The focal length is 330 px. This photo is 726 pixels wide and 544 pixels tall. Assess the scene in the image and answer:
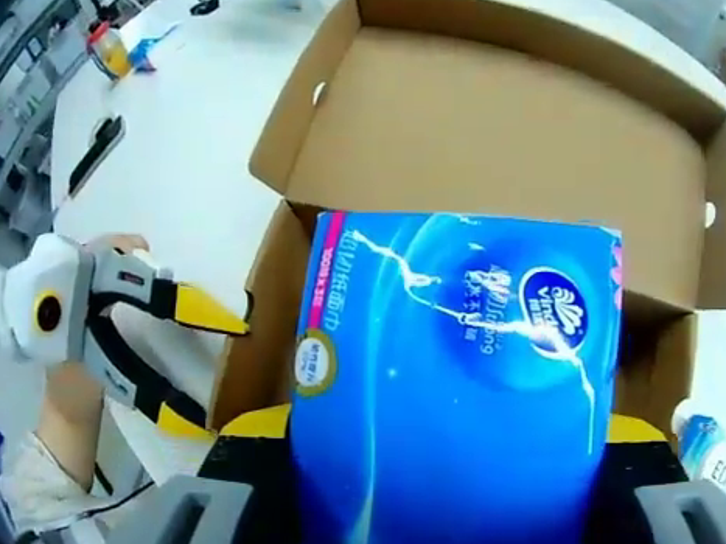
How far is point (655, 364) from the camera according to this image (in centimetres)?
15.8

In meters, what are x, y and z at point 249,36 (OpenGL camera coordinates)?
(-0.230, 0.411, -0.450)

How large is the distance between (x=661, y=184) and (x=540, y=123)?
98mm

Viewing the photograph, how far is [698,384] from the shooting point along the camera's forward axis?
0.179 metres

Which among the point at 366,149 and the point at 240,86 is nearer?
the point at 366,149

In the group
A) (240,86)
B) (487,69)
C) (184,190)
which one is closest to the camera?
(487,69)

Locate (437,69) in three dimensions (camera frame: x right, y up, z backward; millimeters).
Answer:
(43, 135, -183)

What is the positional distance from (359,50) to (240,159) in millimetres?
198

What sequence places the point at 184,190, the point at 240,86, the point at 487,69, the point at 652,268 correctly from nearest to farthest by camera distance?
the point at 652,268
the point at 487,69
the point at 184,190
the point at 240,86

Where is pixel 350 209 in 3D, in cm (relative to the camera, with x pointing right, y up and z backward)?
(-0.8, 3.6, -18.8)

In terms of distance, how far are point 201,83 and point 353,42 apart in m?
0.366

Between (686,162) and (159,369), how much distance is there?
49.1cm

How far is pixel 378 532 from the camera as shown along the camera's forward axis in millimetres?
66

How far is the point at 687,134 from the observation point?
0.453 feet

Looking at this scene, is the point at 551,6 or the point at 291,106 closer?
the point at 291,106

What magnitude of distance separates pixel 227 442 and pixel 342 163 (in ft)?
0.526

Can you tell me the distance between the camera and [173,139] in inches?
14.85

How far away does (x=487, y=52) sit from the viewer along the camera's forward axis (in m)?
0.175

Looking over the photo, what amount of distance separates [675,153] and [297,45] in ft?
1.631

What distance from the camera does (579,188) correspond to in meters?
0.159

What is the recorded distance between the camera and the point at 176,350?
0.275 metres

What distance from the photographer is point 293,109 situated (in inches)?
7.02

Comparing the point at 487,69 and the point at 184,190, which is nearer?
the point at 487,69
